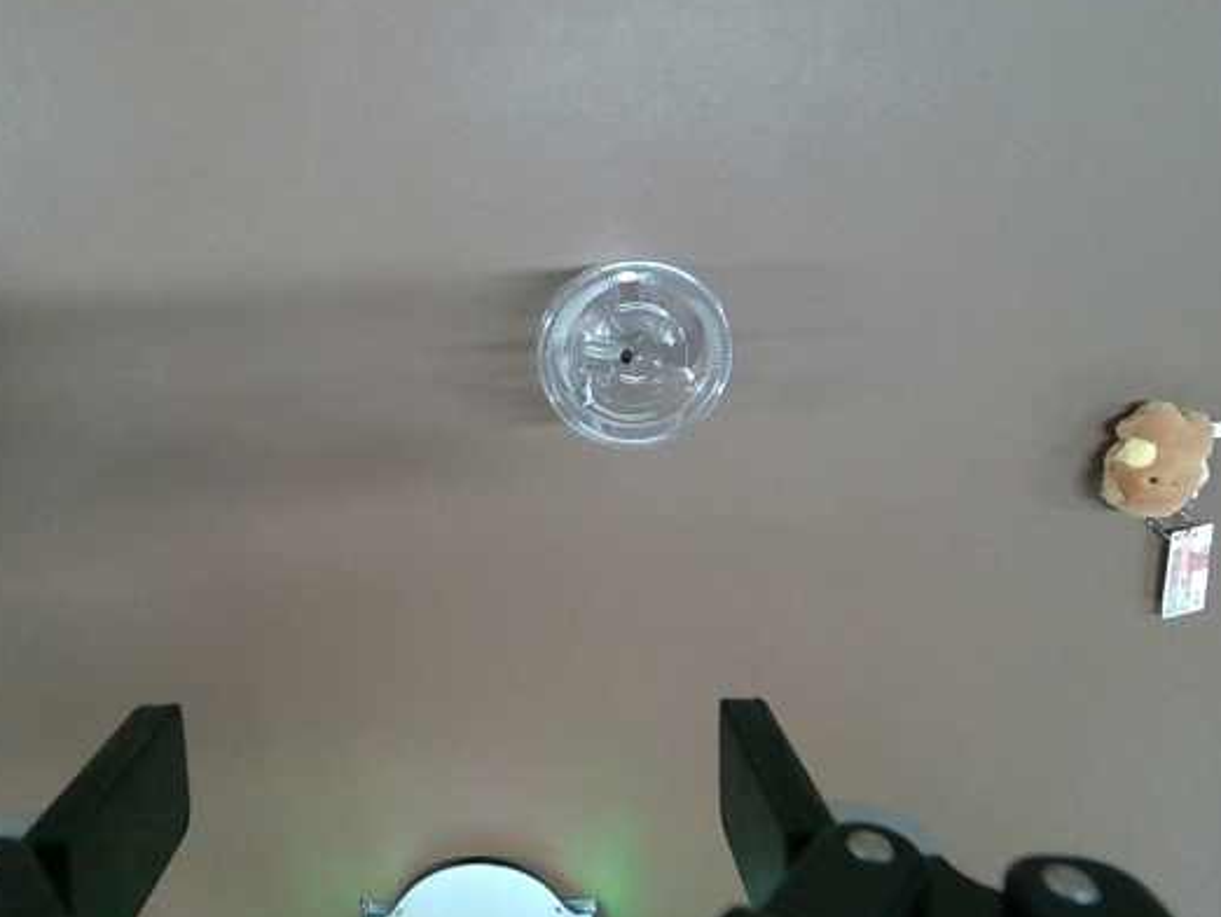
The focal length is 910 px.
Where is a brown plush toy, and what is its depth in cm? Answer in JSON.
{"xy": [1166, 443], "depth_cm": 58.9}
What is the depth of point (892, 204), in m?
0.578
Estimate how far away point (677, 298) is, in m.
0.459
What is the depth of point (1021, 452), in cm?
62.0
